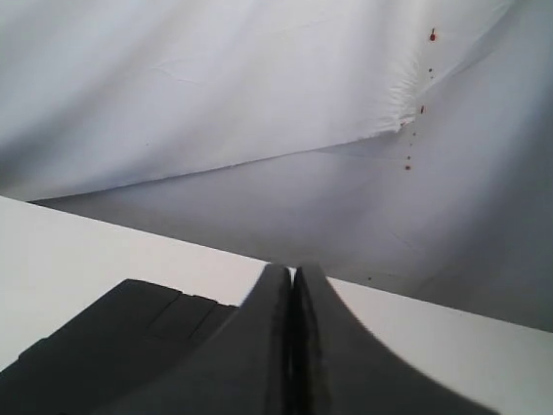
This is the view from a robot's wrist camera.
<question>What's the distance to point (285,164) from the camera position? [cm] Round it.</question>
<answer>97 cm.</answer>
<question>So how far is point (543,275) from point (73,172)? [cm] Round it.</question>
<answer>99 cm.</answer>
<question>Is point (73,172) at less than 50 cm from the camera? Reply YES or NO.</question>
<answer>NO.</answer>
